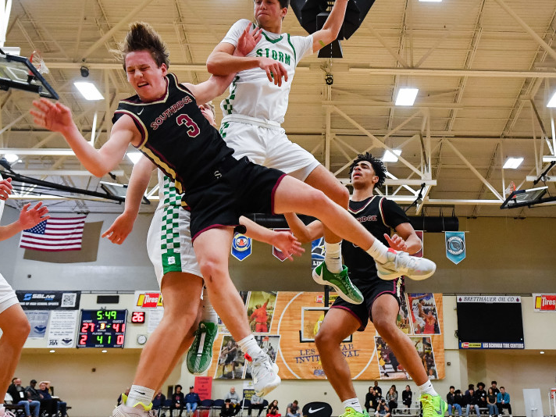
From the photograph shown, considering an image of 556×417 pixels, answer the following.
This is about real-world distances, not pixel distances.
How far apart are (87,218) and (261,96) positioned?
73.7 feet

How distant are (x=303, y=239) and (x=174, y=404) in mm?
16341

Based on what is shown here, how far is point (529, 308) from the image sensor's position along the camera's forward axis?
22.2 metres

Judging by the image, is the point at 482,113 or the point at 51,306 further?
the point at 51,306

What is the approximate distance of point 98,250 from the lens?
949 inches

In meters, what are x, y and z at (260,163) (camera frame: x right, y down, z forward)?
(-0.10, -0.26, 3.64)

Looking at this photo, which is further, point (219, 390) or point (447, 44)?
point (219, 390)

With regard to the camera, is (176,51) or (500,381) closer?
(176,51)

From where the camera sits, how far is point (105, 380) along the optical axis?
76.9 ft

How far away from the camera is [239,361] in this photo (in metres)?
21.4

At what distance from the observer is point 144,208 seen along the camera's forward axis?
24.4 meters

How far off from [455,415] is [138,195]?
18.7m

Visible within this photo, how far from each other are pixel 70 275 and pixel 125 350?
12.3ft

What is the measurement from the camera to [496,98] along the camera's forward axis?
17509 millimetres

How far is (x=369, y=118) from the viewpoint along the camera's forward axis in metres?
18.6

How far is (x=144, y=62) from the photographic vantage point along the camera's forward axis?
3.07 metres

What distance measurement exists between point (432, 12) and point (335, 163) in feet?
28.8

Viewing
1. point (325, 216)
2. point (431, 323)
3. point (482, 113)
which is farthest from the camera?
point (431, 323)

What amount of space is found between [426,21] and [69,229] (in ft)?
39.5

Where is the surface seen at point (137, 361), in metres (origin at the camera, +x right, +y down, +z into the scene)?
(-5.09, 5.52, 23.76)

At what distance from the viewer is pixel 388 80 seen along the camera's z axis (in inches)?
639

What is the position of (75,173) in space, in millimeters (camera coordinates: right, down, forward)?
(-5126, -895, 16354)

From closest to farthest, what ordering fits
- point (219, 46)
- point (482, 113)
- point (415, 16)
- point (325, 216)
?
point (325, 216)
point (219, 46)
point (415, 16)
point (482, 113)
